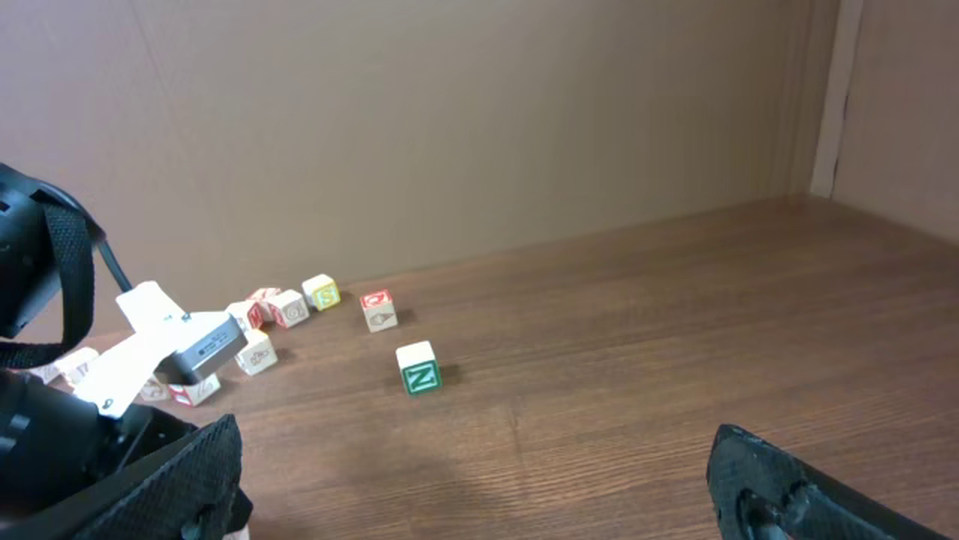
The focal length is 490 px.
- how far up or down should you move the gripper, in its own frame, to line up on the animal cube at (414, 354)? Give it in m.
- Down 0.163 m.
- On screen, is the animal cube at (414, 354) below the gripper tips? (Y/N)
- N.
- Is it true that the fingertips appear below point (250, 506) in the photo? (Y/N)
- N.
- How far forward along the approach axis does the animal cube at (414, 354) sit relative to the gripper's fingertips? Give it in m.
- 0.269 m.
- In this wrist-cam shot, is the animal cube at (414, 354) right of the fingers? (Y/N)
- N.
